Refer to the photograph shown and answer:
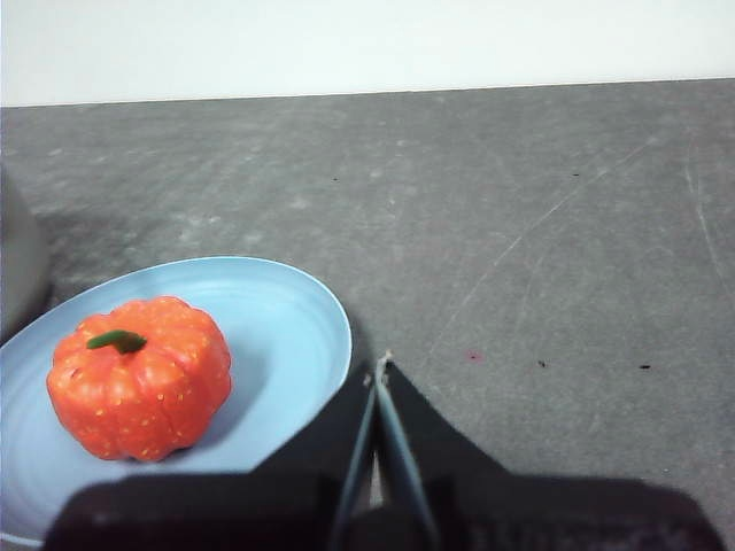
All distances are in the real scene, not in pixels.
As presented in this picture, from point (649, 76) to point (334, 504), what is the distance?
77.0 centimetres

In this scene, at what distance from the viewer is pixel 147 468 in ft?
0.814

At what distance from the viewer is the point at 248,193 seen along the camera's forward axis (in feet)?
1.625

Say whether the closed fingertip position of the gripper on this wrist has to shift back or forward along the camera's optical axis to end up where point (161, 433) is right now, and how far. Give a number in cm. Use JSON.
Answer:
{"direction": "forward", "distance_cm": 9.5}

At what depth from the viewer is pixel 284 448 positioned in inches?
3.37

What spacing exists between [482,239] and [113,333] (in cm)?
26.3

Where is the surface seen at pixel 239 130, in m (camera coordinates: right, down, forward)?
(-0.171, -0.180, 0.648)

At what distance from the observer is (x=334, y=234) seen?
41.9 cm

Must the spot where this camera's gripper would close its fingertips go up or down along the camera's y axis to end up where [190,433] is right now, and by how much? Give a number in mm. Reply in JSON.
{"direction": "down", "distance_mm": 47}

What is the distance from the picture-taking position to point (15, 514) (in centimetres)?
22.6

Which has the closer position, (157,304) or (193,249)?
(157,304)

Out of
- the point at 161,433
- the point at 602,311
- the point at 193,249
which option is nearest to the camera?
the point at 161,433

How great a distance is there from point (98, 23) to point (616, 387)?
2.669 feet

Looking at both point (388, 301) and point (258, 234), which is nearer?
point (388, 301)

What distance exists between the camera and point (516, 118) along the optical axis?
0.604m

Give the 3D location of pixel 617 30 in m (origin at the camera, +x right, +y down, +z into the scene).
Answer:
(0.304, -0.308, 0.657)

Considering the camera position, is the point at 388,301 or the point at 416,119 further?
the point at 416,119

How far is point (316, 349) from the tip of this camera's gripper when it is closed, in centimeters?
17.4

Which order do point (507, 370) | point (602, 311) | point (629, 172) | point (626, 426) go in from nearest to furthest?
point (626, 426)
point (507, 370)
point (602, 311)
point (629, 172)

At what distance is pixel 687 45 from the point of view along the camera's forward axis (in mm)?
656

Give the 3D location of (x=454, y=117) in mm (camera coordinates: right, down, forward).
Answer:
(93, -189, 625)

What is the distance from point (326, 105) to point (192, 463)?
22.15 inches

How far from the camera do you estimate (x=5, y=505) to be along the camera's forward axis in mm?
229

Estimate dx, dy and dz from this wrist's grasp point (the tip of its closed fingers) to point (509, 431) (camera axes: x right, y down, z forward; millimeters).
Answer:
(64, 50, 118)

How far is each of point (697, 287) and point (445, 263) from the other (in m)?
0.160

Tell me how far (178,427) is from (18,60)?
0.815 m

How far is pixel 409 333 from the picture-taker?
31.5 cm
